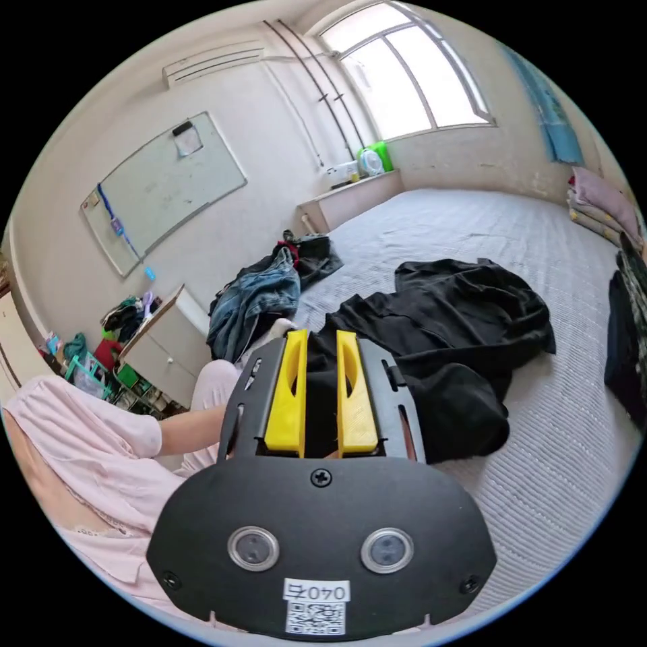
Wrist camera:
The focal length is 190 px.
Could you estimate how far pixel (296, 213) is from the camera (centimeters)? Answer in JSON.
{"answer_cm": 178}
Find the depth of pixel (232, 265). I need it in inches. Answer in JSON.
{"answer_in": 66}
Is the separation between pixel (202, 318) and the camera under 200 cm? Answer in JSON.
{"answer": true}
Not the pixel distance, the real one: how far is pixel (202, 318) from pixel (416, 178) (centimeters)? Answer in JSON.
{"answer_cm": 280}
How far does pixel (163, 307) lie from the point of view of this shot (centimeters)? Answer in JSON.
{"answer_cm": 105}
